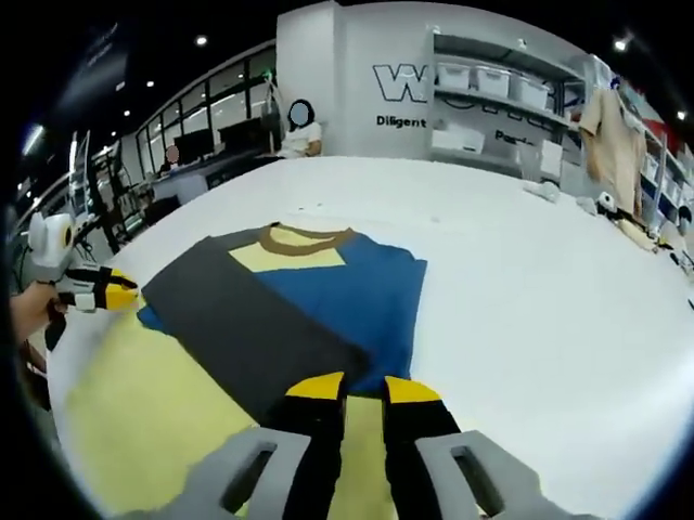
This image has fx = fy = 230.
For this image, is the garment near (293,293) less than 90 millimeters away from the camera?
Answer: No
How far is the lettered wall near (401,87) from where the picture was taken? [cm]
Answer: Around 178.7 centimeters
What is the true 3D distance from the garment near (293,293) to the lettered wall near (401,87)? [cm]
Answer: Around 254.9 centimeters
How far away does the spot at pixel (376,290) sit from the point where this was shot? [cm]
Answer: Around 20.8 centimeters
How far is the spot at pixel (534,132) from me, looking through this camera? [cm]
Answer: Around 158.8 centimeters
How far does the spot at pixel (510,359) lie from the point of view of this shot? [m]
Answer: Around 0.143 meters
